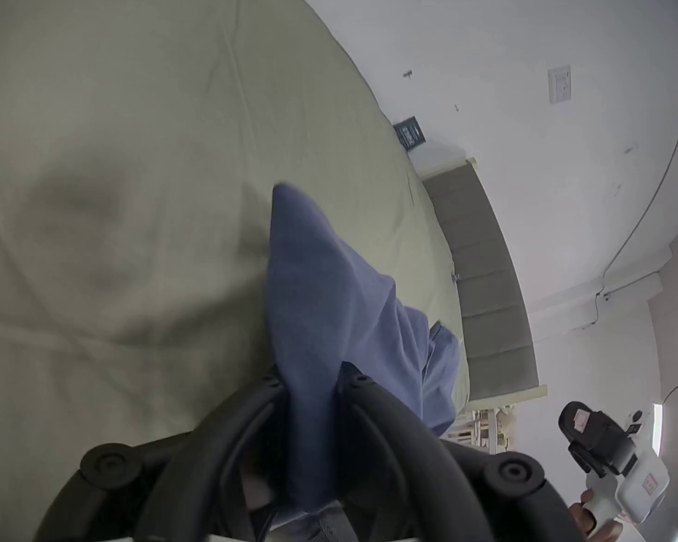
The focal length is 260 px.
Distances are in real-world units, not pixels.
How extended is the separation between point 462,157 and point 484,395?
1205 mm

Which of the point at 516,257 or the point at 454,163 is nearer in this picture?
the point at 454,163

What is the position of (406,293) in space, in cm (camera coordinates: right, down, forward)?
(11.9, 3.9, 45.1)

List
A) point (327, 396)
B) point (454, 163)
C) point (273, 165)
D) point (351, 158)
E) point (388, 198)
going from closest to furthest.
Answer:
point (327, 396) → point (273, 165) → point (351, 158) → point (388, 198) → point (454, 163)

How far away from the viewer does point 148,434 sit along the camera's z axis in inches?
2.90

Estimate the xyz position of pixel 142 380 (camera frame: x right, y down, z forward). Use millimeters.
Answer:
(-78, 46, 80)

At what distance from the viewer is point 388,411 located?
0.239 feet

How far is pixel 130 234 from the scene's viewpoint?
0.088 meters

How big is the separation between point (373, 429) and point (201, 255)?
0.111 meters

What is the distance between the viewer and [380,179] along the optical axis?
1.607ft

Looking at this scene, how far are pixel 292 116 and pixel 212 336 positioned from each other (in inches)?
9.24

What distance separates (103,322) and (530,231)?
243.4 cm

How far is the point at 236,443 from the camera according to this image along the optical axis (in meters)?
0.058

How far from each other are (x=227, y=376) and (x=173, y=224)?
8.1 cm

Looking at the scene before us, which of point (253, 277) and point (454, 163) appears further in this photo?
point (454, 163)

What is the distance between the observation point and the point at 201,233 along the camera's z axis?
12.4 centimetres

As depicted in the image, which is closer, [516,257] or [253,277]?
[253,277]

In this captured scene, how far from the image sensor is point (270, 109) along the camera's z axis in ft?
0.681

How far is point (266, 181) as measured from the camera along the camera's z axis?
183mm

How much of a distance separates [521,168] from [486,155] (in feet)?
1.029

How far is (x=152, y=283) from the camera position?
0.310 feet

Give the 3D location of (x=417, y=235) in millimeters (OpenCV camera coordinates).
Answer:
(210, -92, 673)

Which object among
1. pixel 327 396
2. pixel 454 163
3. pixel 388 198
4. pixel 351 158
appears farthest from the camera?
pixel 454 163
